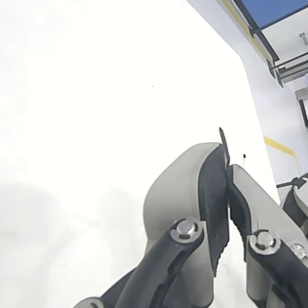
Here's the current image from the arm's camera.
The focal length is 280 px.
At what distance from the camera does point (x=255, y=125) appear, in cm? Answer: Around 62.4cm.
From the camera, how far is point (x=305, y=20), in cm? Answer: The depth is 231.3cm.
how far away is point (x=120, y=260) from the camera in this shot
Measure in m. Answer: Maybe 0.252m.
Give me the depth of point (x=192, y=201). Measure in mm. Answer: 100mm.
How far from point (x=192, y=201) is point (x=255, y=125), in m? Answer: Somewhere around 0.576m.
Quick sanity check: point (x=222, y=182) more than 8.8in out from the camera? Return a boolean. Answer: False
